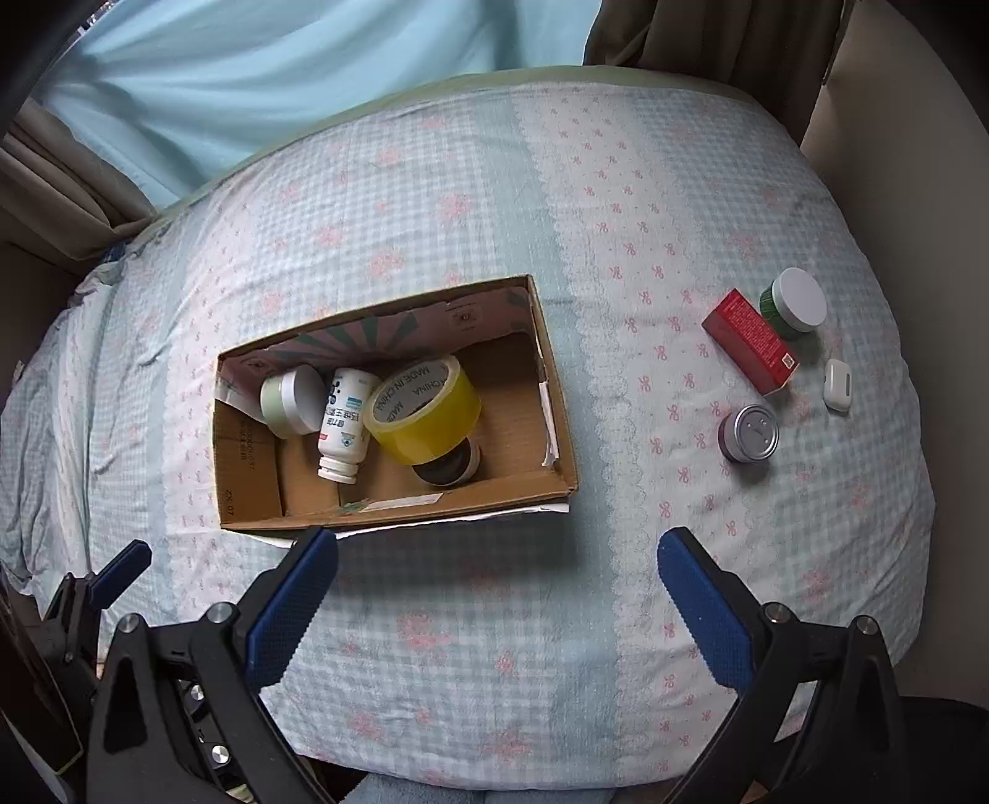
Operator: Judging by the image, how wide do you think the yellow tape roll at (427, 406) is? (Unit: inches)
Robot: Probably around 3.4 in.
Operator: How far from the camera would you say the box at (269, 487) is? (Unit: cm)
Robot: 34.6 cm or so.
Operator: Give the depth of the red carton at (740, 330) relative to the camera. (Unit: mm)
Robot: That's 300 mm.
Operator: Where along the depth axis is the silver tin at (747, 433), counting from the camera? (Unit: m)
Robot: Somewhere near 0.289 m.
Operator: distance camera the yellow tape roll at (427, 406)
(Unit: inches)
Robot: I'd say 11.1 in.
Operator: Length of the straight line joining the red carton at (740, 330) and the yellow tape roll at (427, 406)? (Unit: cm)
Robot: About 29.6 cm apart.
